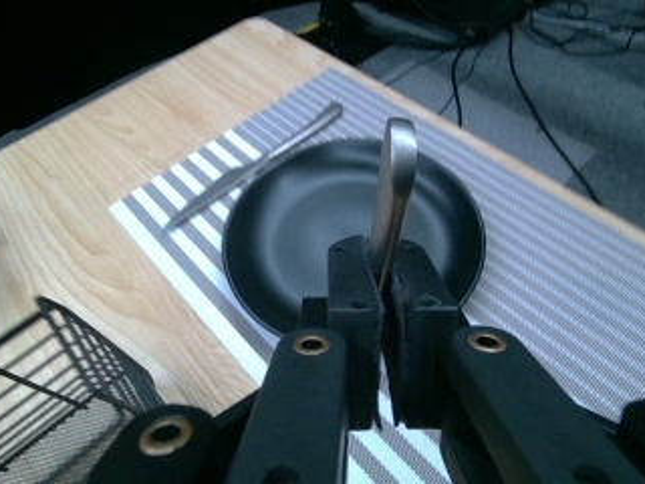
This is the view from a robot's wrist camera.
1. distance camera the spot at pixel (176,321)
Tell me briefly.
Looks like 35.7 centimeters.
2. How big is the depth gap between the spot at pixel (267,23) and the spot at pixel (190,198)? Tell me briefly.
17.2 centimeters behind.
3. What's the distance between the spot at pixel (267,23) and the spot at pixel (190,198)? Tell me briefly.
Looks like 31.5 centimeters.
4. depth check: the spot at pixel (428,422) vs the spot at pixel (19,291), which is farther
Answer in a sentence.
It's the spot at pixel (19,291).
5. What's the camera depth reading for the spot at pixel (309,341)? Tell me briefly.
Estimated at 7.2 centimeters.
